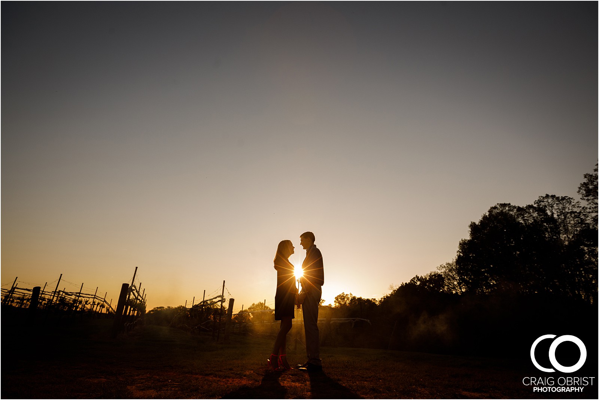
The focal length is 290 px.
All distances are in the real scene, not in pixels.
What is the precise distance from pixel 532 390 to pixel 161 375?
4648mm

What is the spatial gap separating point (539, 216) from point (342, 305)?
3282 cm

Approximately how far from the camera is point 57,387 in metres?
2.99

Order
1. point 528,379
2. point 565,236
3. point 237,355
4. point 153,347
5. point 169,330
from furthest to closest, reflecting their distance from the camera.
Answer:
point 169,330, point 565,236, point 153,347, point 237,355, point 528,379

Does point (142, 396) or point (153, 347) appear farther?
point (153, 347)

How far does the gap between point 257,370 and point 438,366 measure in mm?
3678

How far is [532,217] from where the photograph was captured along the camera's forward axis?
22484 millimetres

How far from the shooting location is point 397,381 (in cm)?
377

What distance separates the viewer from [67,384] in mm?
3137

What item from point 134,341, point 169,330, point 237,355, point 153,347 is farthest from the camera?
point 169,330

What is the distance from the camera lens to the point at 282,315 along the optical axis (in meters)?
4.75

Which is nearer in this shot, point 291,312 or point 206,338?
point 291,312

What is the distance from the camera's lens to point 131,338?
1603 centimetres

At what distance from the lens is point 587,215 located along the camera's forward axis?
65.0 ft

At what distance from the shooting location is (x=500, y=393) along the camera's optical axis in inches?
132

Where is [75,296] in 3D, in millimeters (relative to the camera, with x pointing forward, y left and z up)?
(34656, 26518, -11473)

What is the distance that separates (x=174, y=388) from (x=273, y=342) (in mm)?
23738

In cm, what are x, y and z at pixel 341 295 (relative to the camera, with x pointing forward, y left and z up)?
(5709, -823, -1868)

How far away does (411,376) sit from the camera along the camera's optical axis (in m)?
4.20

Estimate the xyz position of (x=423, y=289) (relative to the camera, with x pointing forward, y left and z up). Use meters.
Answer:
(26.81, -11.38, -8.22)

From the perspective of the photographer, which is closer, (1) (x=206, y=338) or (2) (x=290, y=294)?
(2) (x=290, y=294)

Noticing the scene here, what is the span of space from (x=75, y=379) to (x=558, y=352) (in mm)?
21733

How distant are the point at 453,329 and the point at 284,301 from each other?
2278 cm
